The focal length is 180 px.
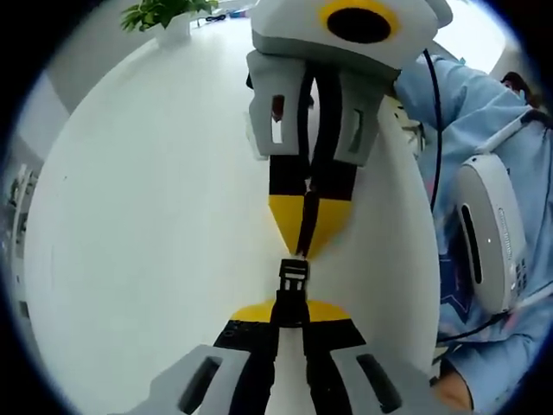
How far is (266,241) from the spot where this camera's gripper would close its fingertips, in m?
0.040

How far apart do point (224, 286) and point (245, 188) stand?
8.6cm

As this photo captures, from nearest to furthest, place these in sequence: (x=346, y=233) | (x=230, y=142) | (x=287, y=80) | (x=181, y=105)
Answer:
(x=287, y=80)
(x=346, y=233)
(x=230, y=142)
(x=181, y=105)

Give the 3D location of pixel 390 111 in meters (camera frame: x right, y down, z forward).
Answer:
(0.165, -0.165, 0.215)

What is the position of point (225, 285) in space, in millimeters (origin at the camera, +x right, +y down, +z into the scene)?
(-46, 54, 133)

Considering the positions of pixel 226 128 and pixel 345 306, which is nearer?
pixel 345 306

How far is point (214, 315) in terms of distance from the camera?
125mm

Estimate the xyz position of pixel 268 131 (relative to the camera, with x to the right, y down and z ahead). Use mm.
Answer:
(-9, -47, 94)

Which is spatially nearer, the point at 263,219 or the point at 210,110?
the point at 263,219

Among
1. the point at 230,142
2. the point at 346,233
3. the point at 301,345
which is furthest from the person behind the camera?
the point at 230,142

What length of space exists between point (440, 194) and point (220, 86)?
33.6 centimetres

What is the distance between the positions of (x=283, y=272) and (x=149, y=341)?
15.0 cm

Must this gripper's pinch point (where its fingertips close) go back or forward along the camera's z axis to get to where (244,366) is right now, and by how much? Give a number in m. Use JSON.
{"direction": "back", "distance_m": 0.074}

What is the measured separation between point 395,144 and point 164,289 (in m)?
0.299

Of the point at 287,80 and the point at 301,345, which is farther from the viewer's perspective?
the point at 301,345

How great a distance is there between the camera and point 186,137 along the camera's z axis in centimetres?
17.8

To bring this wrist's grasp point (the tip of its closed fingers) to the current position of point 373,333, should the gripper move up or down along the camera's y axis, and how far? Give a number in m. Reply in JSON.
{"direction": "down", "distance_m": 0.051}

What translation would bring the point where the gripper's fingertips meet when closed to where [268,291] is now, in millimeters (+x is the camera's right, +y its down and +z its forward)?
(-10, 7, 9)

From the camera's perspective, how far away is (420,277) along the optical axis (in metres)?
0.140

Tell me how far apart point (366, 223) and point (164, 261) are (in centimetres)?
18.5

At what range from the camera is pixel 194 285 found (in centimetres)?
13.1

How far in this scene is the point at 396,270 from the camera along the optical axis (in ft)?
0.467

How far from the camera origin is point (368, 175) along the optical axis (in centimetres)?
17.1

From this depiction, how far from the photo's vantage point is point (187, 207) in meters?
0.152

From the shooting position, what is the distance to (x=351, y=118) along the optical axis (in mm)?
90

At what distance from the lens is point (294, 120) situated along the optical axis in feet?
0.296

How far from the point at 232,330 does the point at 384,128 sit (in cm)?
26.6
